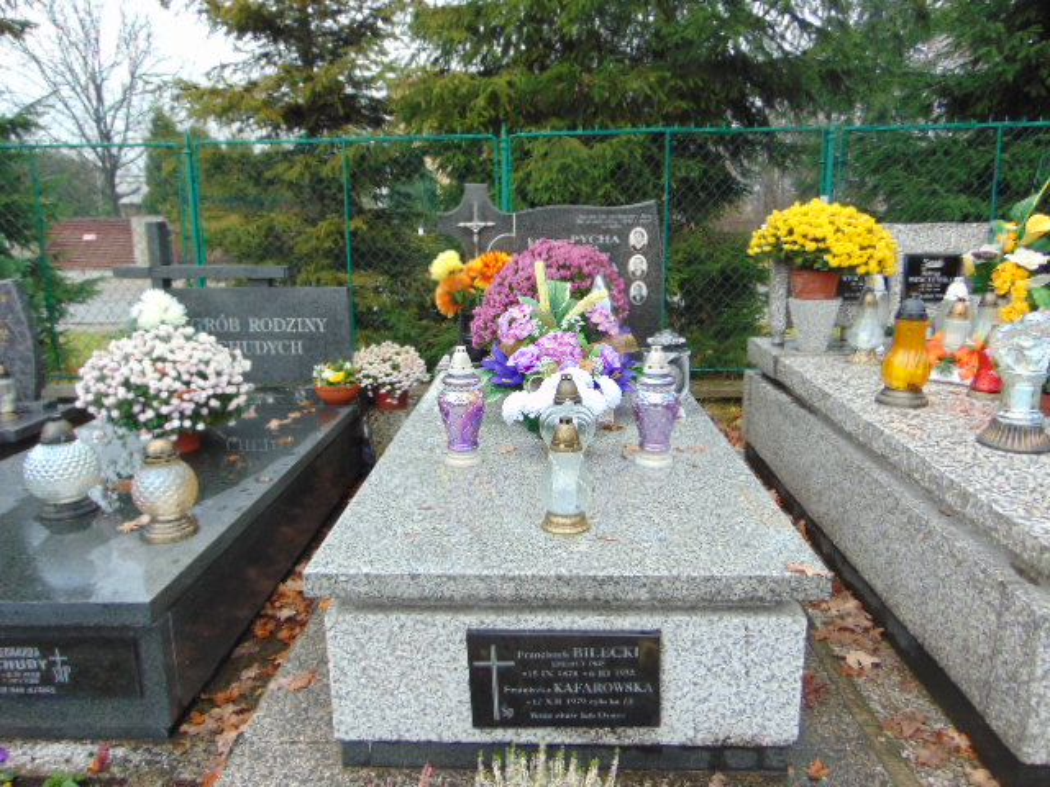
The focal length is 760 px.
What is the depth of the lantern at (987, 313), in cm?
318.3
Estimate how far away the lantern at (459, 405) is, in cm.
205.7
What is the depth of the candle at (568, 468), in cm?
168.5
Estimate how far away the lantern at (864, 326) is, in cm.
286.3
